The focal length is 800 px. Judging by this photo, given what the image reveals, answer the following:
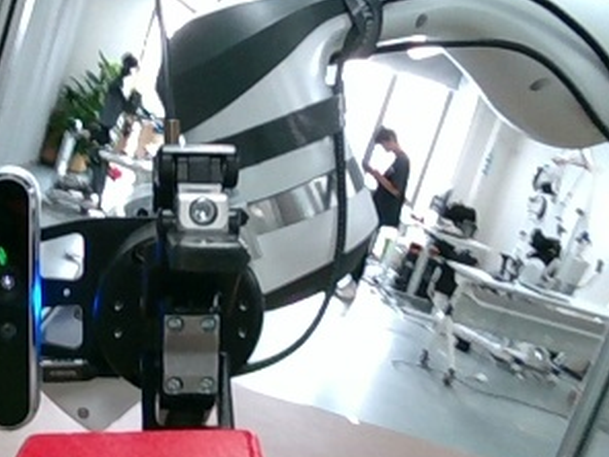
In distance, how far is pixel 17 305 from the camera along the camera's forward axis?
0.324 metres

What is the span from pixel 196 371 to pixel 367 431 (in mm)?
1190

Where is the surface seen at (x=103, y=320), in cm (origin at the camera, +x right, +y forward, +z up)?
(-9.7, 37.4, -4.4)

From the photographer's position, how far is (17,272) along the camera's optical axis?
32.4cm

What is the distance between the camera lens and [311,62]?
504mm

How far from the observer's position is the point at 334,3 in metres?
0.519

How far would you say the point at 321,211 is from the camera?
1.636 ft

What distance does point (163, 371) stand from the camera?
1.179 feet

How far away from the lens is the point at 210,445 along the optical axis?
161 millimetres

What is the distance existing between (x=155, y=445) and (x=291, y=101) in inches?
14.06

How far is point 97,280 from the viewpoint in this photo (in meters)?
0.382

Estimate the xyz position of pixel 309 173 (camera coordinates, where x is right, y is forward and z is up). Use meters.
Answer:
(0.002, 0.496, 0.033)

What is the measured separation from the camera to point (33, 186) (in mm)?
326

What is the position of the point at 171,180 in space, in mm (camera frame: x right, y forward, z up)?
(-63, 372, 23)
